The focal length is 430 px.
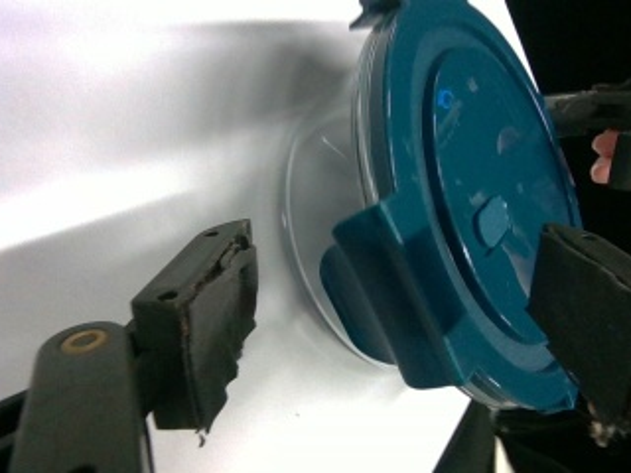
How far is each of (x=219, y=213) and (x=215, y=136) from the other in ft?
0.090

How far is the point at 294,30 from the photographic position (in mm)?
189

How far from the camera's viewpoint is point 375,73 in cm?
11.0

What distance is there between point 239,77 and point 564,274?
0.132 metres

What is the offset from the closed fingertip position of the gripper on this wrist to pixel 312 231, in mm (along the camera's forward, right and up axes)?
(59, -21, 10)

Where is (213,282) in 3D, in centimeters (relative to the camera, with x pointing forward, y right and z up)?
(7.6, -1.7, -0.8)

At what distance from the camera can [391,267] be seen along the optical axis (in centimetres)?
9.8

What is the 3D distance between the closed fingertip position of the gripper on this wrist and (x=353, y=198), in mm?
84

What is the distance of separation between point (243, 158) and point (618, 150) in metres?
0.151

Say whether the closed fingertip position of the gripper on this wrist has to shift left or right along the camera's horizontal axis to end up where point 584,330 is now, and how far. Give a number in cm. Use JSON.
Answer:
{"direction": "right", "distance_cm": 3.0}

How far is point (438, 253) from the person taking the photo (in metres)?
0.103

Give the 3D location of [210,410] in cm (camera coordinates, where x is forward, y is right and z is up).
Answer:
(7.5, -1.8, -3.0)

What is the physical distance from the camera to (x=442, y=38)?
0.439ft

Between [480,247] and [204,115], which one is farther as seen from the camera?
[204,115]

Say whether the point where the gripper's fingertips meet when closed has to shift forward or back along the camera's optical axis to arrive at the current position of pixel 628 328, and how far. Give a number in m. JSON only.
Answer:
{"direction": "back", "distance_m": 0.048}

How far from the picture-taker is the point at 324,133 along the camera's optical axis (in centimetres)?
18.8

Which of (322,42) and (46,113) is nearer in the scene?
(46,113)

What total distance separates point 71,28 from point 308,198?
9.2 cm

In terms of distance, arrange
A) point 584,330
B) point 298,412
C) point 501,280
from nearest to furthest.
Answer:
point 584,330
point 501,280
point 298,412

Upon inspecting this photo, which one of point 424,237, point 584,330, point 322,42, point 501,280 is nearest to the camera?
point 584,330

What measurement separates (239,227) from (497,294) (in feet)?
0.245

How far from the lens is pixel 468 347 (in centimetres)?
10.3

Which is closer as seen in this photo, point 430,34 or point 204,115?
point 430,34

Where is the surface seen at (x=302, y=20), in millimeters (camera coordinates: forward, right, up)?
(194, -5, 98)

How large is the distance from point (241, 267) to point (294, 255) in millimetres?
73

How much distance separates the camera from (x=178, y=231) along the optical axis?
135 millimetres

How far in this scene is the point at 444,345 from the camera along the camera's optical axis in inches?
3.85
